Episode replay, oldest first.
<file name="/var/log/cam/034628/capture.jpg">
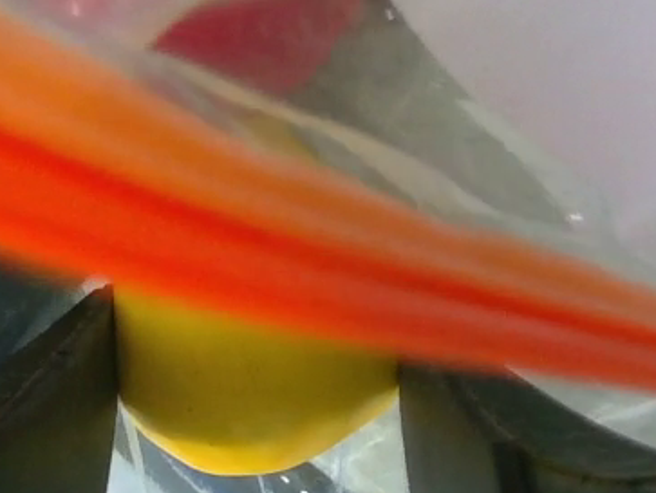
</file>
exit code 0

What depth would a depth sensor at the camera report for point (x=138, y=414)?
~13.3cm

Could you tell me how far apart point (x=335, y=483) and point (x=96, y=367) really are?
~17.8cm

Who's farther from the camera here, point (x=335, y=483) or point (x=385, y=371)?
point (x=335, y=483)

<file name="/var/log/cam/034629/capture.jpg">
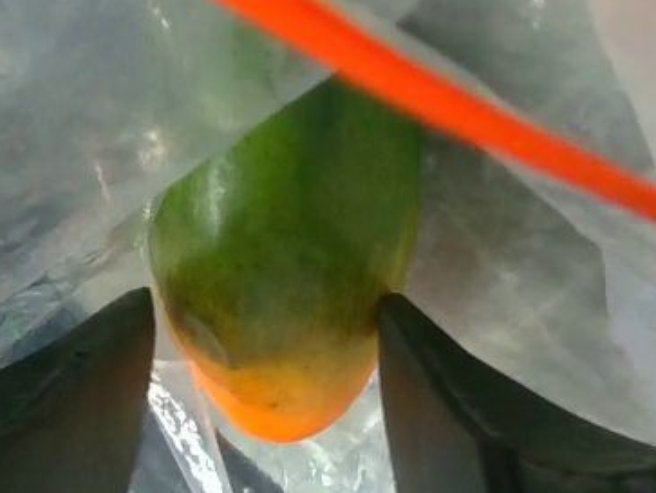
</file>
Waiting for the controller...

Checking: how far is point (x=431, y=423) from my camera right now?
~9.8cm

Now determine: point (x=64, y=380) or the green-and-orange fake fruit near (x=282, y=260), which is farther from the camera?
the green-and-orange fake fruit near (x=282, y=260)

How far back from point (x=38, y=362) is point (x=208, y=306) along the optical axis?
~3.5cm

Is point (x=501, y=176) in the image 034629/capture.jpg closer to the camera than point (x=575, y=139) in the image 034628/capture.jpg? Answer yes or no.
no

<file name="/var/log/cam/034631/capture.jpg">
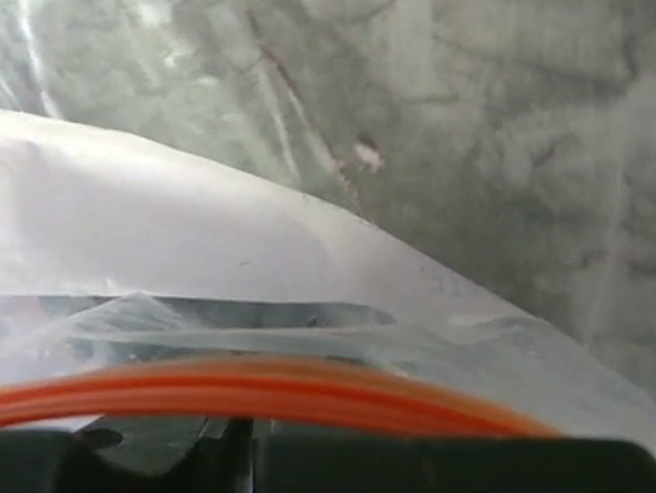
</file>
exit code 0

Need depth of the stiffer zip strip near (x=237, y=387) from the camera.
~9.3cm

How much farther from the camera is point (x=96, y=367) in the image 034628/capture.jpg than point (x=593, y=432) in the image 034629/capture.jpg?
3.5cm

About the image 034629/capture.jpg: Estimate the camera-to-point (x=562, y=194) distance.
~14.2cm

